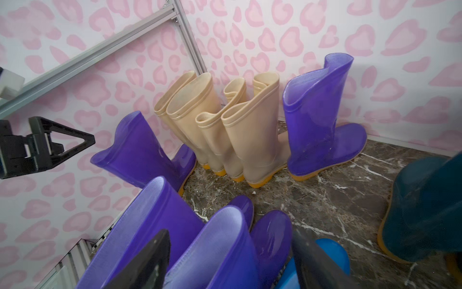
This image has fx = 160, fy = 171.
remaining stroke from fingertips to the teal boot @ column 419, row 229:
11 centimetres
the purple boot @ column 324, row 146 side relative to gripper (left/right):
right
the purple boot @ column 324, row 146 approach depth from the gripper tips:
28 centimetres
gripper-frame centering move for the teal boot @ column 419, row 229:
right by 29 centimetres, then down by 13 centimetres
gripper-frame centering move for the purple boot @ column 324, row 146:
right by 22 centimetres, then down by 8 centimetres
